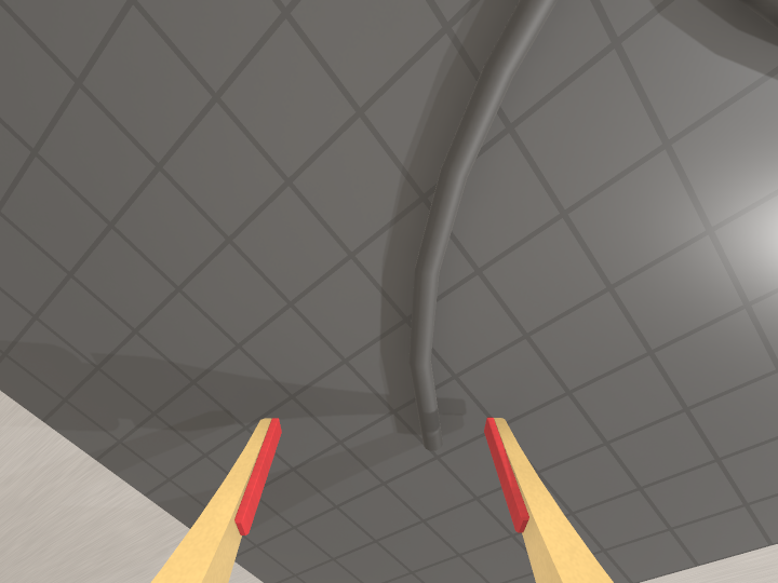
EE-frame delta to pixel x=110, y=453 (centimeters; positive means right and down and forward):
-11, +4, +2
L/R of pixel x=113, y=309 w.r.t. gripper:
left
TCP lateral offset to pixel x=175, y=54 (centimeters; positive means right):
-5
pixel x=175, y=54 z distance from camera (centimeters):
8
